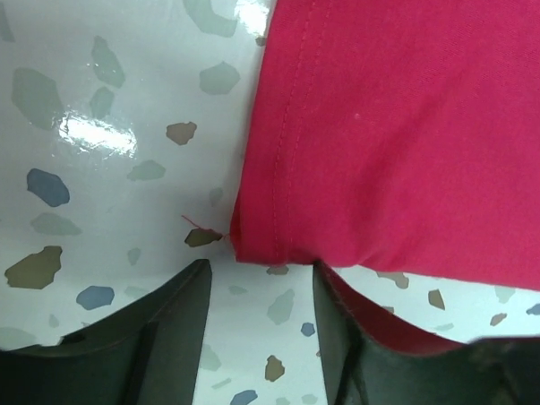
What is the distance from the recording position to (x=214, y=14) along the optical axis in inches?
4.58

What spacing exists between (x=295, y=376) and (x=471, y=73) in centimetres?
17.1

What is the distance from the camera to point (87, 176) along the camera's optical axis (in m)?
0.130

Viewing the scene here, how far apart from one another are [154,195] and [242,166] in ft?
0.118

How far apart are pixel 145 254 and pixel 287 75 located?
0.091m

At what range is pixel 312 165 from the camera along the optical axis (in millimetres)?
140

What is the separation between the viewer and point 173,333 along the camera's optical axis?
92mm

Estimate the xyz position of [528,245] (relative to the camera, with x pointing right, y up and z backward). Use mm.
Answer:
(137, -23, -179)

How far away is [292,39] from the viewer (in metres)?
0.122

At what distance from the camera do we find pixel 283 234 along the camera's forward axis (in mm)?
149

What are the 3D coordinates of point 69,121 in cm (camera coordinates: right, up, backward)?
(-6.9, 2.8, -12.2)

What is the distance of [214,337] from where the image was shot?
17.0 centimetres

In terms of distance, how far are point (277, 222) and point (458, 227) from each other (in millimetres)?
91

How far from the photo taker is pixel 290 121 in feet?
0.436

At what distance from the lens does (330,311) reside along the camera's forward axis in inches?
3.81

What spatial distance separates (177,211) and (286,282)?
0.061 m

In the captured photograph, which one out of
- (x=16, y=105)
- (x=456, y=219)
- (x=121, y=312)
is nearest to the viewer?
(x=121, y=312)

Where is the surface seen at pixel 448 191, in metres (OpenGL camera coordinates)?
(0.081, 0.005, -0.156)

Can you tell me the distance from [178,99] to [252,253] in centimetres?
6.9

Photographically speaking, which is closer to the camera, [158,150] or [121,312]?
[121,312]

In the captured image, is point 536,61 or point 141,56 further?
point 536,61

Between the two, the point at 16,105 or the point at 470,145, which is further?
the point at 470,145

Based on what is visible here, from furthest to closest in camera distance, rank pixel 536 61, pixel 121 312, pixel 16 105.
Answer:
pixel 536 61, pixel 16 105, pixel 121 312
